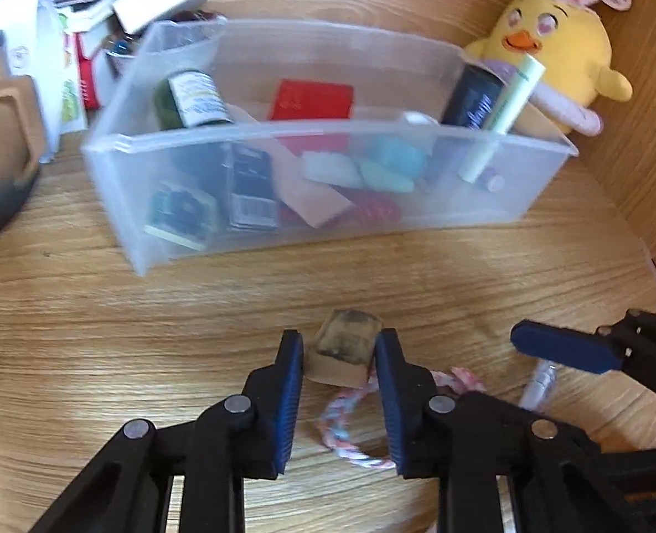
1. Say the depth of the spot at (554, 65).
Roughly 0.226 m.
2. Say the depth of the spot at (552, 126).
Roughly 0.178 m.
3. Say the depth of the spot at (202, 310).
Roughly 0.149 m.
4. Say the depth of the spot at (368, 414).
Roughly 0.133 m.
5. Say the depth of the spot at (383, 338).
Roughly 0.113 m.
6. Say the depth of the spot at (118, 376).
Roughly 0.122 m.
